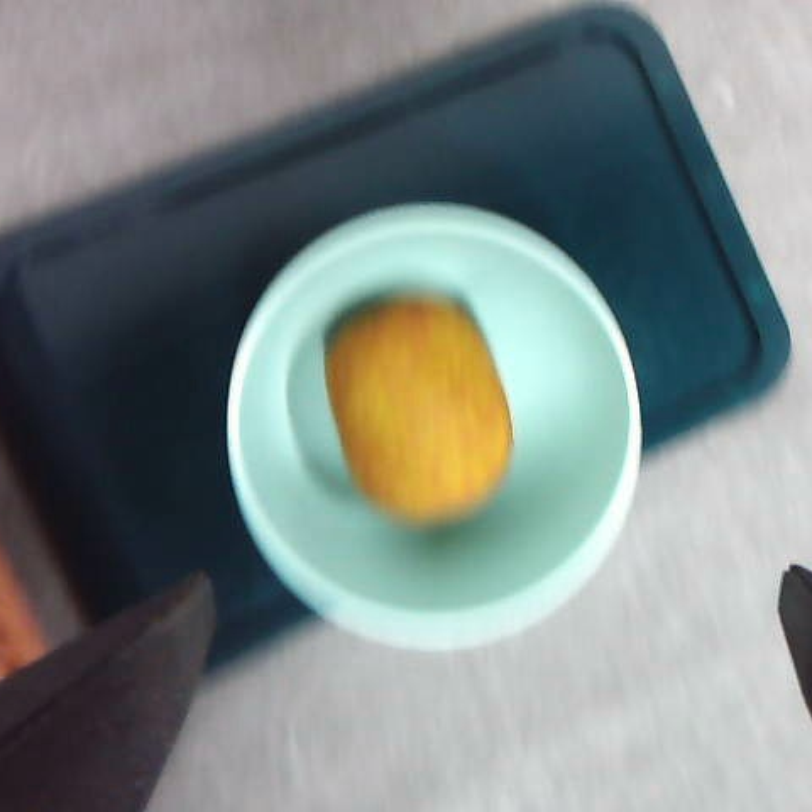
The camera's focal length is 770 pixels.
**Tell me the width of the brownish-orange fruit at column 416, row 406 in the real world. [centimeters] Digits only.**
5.6

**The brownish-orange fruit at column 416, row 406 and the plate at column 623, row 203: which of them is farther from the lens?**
plate

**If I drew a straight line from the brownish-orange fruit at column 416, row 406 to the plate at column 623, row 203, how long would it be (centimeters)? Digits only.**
12.3

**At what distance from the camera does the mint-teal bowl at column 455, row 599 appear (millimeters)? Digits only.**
239

